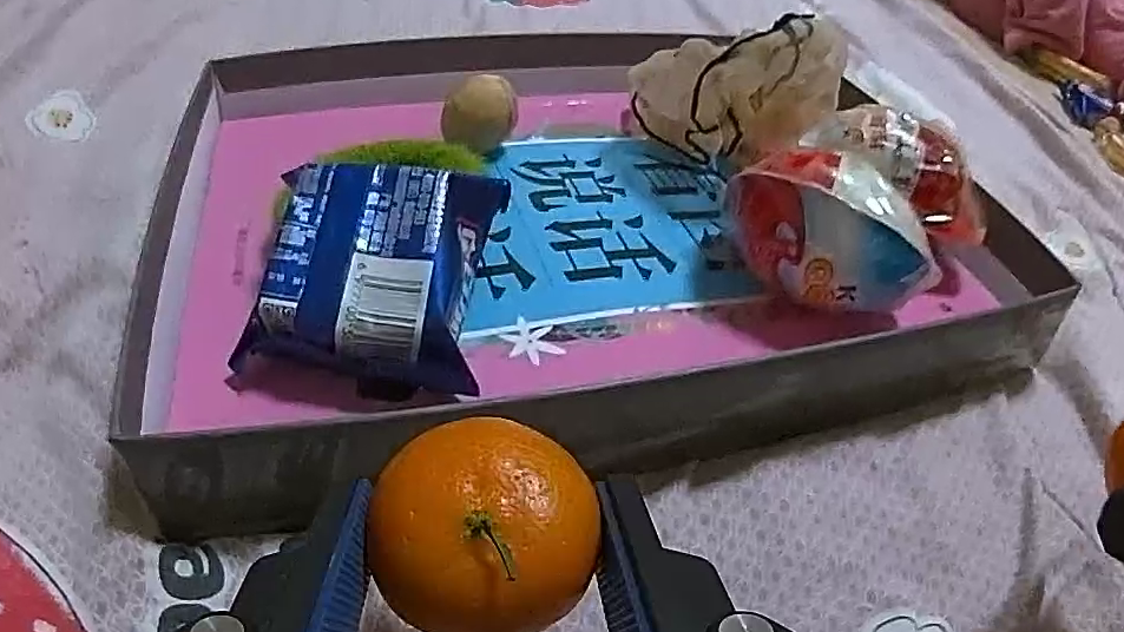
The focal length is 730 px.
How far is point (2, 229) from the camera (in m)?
0.243
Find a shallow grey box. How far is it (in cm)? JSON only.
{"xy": [314, 442], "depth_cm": 15.0}
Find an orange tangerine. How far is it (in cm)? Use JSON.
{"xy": [482, 548], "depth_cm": 10.0}
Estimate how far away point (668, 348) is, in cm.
21.2
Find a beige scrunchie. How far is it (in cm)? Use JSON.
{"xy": [737, 87], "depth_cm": 26.0}
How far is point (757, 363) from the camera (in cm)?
16.8
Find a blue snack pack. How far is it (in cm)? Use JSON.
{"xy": [370, 272], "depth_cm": 18.7}
